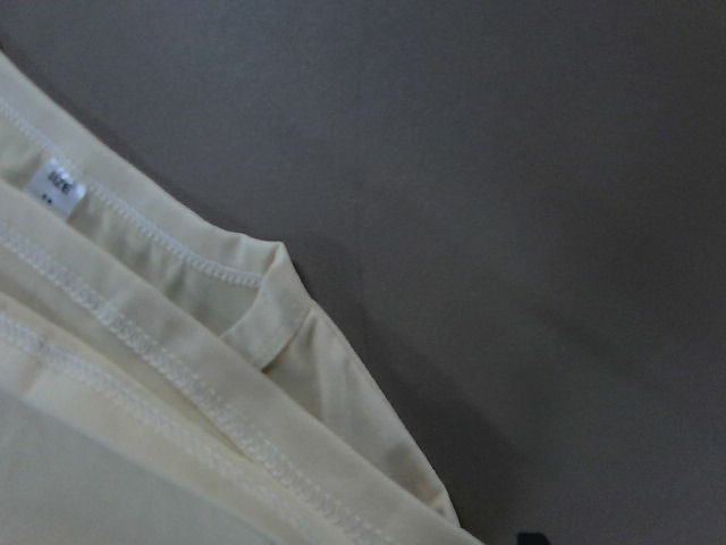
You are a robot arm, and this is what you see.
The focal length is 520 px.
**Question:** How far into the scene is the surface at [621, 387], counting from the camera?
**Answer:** approximately 16.4 cm

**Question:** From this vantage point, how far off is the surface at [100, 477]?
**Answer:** approximately 17.2 cm

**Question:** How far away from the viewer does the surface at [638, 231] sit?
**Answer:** approximately 16.7 cm

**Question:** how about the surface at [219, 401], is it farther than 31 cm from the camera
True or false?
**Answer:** false

